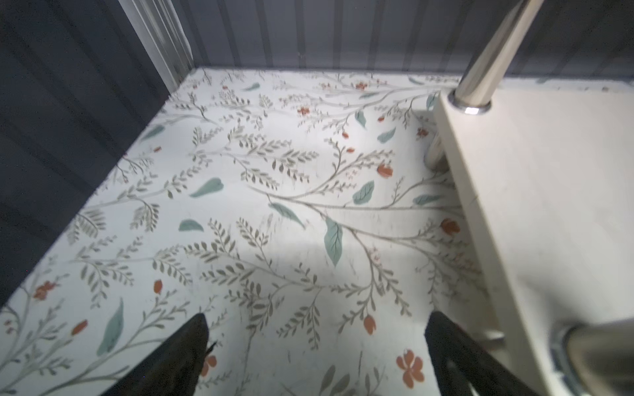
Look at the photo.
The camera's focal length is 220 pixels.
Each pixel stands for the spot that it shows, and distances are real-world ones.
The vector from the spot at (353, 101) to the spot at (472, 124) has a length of 16 cm.
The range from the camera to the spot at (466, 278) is 16 cm.
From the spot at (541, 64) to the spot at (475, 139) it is 33 cm.
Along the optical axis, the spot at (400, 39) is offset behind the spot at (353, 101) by 5 cm.
